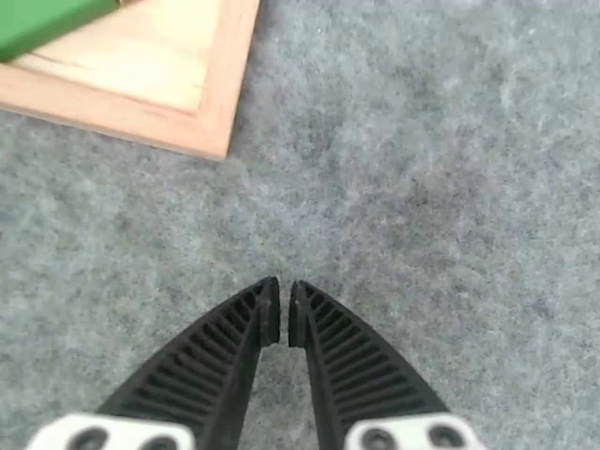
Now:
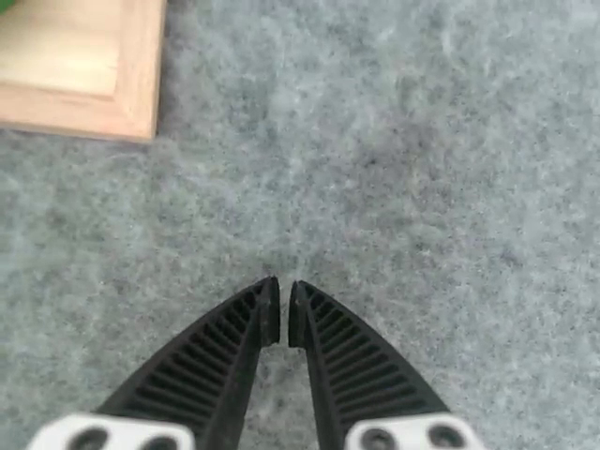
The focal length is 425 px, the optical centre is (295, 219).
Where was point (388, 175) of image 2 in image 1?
[437, 216]
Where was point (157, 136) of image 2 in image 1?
[228, 155]
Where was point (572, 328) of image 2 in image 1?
[593, 384]
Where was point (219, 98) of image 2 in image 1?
[288, 125]
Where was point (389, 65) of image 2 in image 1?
[451, 112]
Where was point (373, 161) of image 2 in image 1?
[425, 201]
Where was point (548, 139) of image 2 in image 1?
[590, 198]
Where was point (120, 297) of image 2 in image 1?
[172, 305]
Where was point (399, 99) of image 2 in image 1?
[457, 146]
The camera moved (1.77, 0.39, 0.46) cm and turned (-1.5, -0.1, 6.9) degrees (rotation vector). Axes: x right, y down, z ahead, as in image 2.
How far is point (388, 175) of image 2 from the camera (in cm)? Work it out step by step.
Same point in image 1: (437, 216)
Lens distortion: small
Corrected for the turn = (437, 216) rotated by (1.5, 0.1, -6.9) degrees = (436, 188)
Shift in x = 436 - 388 = 48 px
Pixels from centre = 436 - 295 = 141 px
Depth = (focal length * move right - pixels from centre * move ahead) / shift = (425 * 1.77 - 141 * 0.46) / 48 = (752.25 - 64.86) / 48 = 687.39 / 48 = 14.3 cm
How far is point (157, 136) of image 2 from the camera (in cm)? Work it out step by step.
Same point in image 1: (228, 155)
Lens distortion: small
Corrected for the turn = (228, 155) rotated by (1.5, 0.1, -6.9) degrees = (221, 152)
Shift in x = 221 - 157 = 64 px
Pixels from centre = 221 - 295 = -74 px
Depth = (focal length * move right - pixels from centre * move ahead) / shift = (425 * 1.77 - (-74) * 0.46) / 64 = (752.25 - (-34.04)) / 64 = 786.29 / 64 = 12.3 cm
